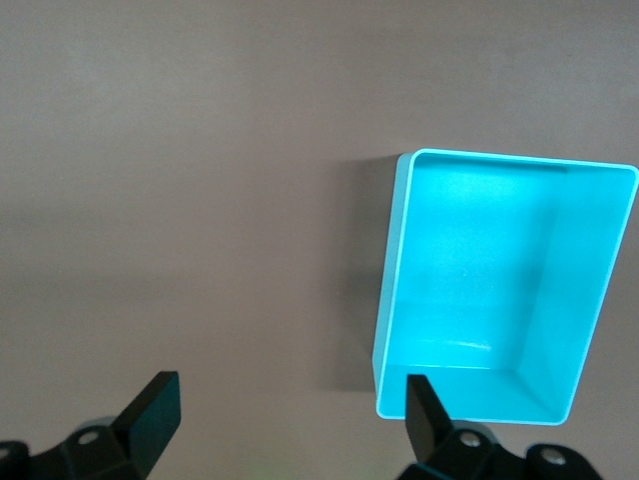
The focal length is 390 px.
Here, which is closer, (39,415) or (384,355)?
(384,355)

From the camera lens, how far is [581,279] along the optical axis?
1.506ft

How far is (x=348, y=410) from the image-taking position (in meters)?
0.582

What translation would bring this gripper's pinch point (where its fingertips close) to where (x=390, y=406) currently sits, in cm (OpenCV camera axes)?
(9.6, 14.4, 31.3)

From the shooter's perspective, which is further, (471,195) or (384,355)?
(471,195)

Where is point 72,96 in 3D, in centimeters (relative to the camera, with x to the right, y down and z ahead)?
(-29.6, -17.2, 45.3)

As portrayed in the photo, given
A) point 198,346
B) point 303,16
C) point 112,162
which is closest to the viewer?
point 303,16

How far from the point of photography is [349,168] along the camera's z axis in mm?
485

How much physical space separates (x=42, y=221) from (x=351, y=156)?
405mm

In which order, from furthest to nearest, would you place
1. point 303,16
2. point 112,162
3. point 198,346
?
point 198,346 > point 112,162 > point 303,16

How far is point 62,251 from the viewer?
503mm

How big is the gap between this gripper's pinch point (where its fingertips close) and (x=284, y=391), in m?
0.439

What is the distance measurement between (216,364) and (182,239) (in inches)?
7.43

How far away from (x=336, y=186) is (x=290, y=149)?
74 millimetres

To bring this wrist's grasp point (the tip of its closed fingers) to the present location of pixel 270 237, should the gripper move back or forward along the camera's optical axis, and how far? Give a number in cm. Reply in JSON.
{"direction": "forward", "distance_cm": 34.2}

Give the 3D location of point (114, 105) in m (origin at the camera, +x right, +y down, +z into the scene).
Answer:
(-0.248, -0.162, 0.457)

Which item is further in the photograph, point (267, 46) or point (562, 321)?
point (562, 321)

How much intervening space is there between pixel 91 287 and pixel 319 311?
31.0 cm

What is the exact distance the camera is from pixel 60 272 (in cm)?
51.1

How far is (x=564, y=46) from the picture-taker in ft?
1.490

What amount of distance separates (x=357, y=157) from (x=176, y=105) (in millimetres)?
228

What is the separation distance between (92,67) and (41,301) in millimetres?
315

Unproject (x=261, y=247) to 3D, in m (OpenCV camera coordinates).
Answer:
(-0.080, 0.008, 0.510)

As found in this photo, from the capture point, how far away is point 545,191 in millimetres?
500

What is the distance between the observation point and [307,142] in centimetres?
47.5

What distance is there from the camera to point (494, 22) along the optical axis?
17.53 inches

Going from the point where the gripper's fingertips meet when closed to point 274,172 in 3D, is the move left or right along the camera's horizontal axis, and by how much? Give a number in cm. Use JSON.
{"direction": "left", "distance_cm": 4.9}
